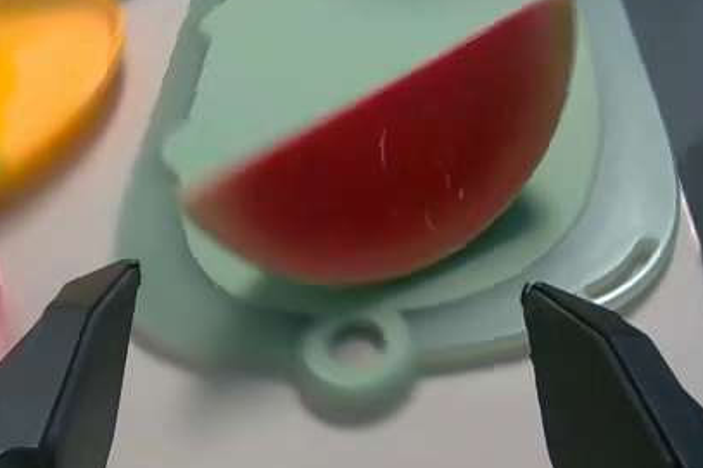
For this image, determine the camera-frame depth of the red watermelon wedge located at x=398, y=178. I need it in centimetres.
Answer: I'd estimate 20.9 cm.
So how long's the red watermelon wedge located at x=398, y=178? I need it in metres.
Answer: around 0.112 m
